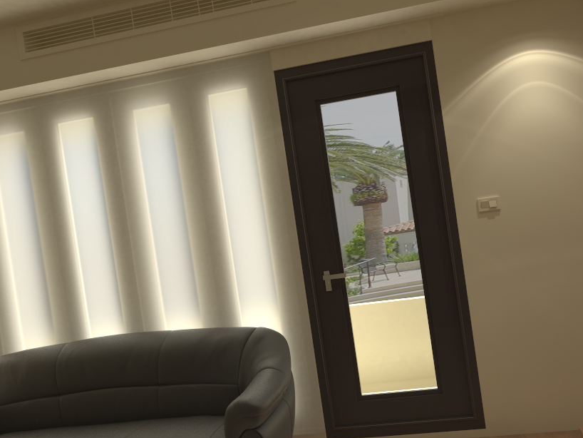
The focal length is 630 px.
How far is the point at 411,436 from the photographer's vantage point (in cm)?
394

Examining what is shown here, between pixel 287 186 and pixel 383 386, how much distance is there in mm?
1432

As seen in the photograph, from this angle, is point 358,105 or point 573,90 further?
point 358,105

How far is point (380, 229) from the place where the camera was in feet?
13.2

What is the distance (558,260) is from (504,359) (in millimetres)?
686

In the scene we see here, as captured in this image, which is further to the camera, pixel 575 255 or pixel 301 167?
pixel 301 167

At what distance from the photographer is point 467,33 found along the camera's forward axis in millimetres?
3816

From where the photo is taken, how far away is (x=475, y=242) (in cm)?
383

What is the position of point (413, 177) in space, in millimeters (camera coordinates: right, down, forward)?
(764, -261, 3930)

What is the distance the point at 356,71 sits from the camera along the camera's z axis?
4.00 meters

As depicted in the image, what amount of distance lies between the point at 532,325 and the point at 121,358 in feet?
8.27

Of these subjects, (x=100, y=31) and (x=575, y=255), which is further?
(x=100, y=31)

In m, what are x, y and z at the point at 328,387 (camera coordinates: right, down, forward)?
(0.24, 1.09, 4.05)

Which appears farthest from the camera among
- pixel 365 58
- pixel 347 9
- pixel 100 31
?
pixel 100 31

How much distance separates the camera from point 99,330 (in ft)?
14.4

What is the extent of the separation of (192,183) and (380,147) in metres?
1.25

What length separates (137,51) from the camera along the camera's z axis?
13.1 feet

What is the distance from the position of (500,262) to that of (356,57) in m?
1.55

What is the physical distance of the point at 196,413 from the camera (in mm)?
3767

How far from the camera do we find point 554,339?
3.73 m

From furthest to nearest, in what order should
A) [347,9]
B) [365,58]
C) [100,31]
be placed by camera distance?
[100,31] > [365,58] > [347,9]

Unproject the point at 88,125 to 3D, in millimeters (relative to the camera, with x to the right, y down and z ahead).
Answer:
(-1377, -636, 4386)

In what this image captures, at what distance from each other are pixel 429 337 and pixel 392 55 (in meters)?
1.78
